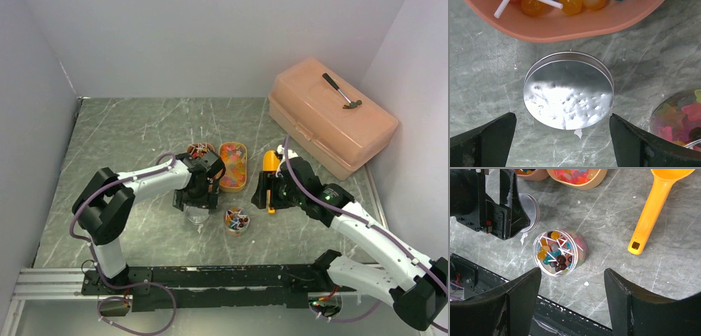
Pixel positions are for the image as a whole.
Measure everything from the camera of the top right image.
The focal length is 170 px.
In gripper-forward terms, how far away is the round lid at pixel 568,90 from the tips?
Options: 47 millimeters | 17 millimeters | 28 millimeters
17 millimeters

